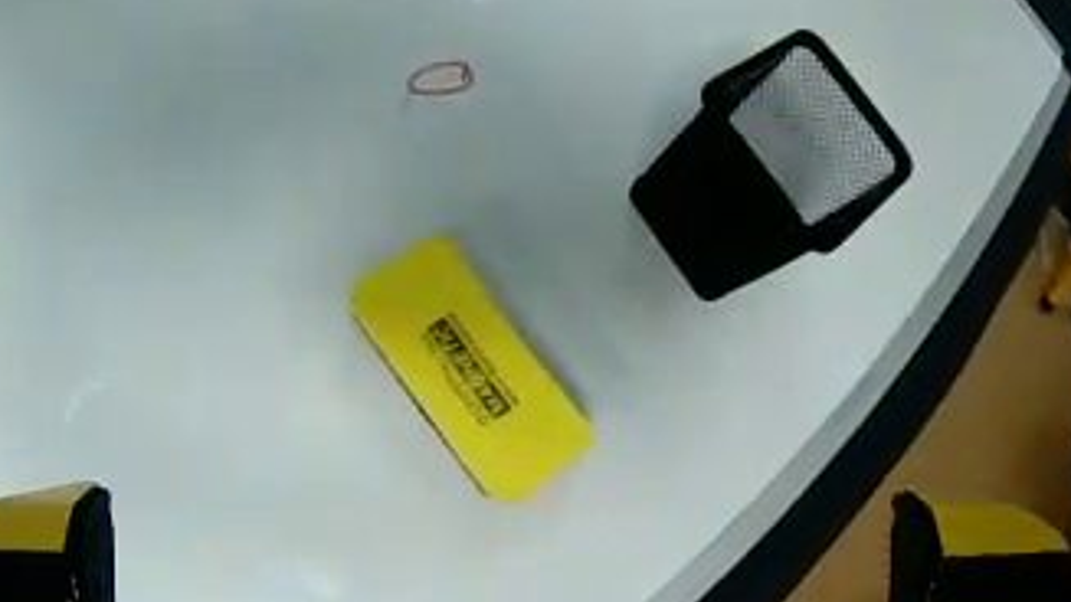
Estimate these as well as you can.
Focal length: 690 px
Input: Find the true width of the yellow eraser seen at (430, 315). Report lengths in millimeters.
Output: Close to 47 millimetres.
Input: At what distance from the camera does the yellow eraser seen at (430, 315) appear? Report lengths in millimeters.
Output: Approximately 273 millimetres.
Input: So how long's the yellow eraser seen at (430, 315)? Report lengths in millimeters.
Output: I'd put the yellow eraser seen at (430, 315) at 107 millimetres.
